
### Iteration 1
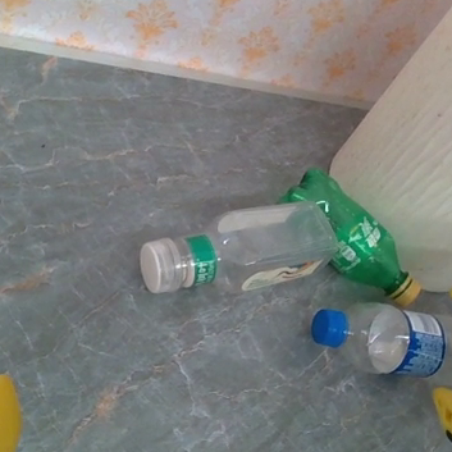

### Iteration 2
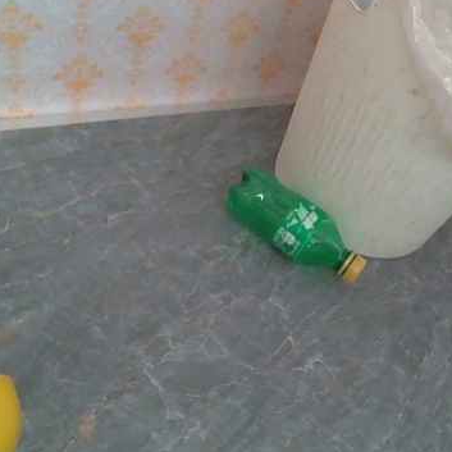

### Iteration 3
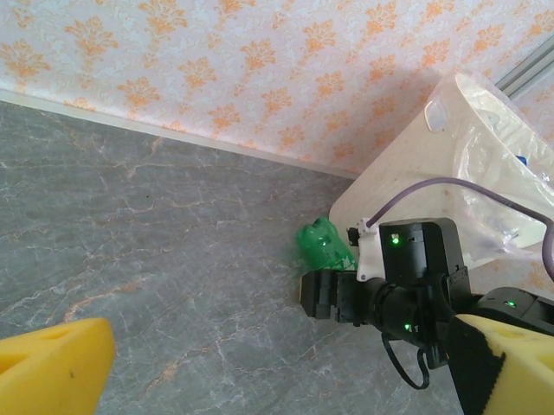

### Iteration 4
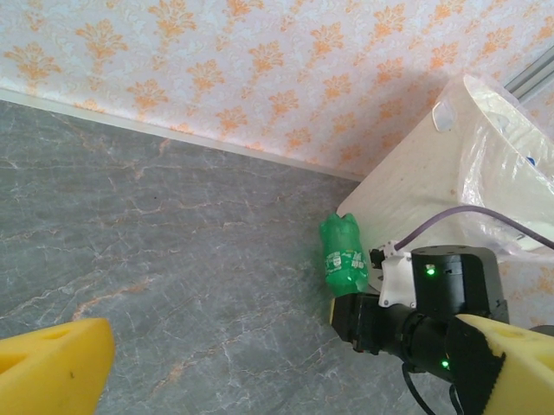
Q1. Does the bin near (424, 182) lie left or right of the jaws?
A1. Relative to the gripper, the bin near (424, 182) is on the right.

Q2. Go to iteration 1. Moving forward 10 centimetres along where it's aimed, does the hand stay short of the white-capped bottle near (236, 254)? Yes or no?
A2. yes

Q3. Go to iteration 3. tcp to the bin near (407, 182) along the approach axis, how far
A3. Projected onto the approach axis, the distance from the fingertips to the bin near (407, 182) comes to 37.1 centimetres.

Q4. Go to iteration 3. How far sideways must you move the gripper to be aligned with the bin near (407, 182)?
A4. Centering the tool tip on the bin near (407, 182) calls for a sideways translation of 17.9 centimetres right.

